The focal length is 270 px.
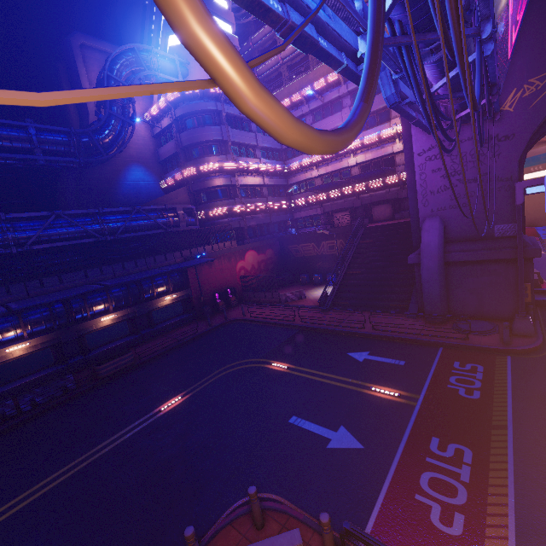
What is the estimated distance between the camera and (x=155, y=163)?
3291 cm

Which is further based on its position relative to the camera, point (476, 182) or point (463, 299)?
point (463, 299)

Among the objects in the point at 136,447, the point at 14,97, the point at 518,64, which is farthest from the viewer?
the point at 518,64

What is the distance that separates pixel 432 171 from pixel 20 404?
86.1 ft

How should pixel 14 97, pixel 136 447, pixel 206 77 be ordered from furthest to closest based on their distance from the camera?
pixel 206 77 → pixel 136 447 → pixel 14 97

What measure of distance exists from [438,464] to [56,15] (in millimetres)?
70917

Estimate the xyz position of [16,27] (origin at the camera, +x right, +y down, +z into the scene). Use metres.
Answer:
(-37.68, -36.05, 40.12)

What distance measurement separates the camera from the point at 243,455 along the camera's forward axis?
30.7 ft

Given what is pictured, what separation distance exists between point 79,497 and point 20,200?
37.9m

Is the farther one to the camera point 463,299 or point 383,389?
point 463,299

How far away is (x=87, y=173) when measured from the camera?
2752 centimetres

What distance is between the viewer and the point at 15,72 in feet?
131

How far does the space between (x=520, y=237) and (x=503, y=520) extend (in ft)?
38.2

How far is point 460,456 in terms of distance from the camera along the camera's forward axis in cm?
789

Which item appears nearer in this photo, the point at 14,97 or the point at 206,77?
the point at 14,97

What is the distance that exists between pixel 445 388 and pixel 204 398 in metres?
10.5

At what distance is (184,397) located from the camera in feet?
44.5

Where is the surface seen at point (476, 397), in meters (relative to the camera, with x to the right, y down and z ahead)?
(7.48, 4.59, 10.03)

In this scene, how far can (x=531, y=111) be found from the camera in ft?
42.6

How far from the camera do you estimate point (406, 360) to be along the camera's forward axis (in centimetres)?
1327

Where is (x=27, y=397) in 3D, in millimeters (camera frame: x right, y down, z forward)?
(-12943, 6550, 14406)

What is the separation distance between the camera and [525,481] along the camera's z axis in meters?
6.93

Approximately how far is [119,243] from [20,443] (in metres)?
13.4
